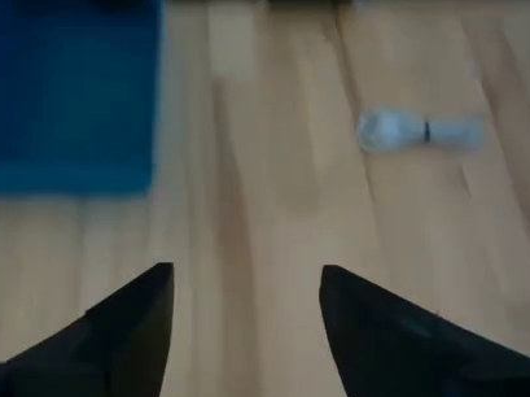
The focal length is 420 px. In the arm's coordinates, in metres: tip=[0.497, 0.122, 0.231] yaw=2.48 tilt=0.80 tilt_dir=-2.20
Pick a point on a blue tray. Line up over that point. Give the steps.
Blue tray: at (42, 117)
Going straight down, the gripper lands at: (243, 374)
Error right in the image ≈ -0.188 m
Error up in the image ≈ 0.234 m
Image right, in the arm's axes = (cos(yaw), sin(yaw)) = (cos(2.48), sin(2.48)) = (-0.789, 0.614)
Image up, in the arm's axes = (-sin(yaw), cos(yaw)) = (-0.614, -0.789)
Move = error right × image right + error up × image up = -0.188 × (-0.789, 0.614) + 0.234 × (-0.614, -0.789) = (0.005, -0.300) m
New position = tip + move = (0.497, 0.122) + (0.005, -0.300) = (0.502, -0.178) m
Distance to move = √(0.005² + (-0.300)²) = 0.300 m
Lined up before moving (within 0.02 m)? 0.300 ≥ 0.02, so no
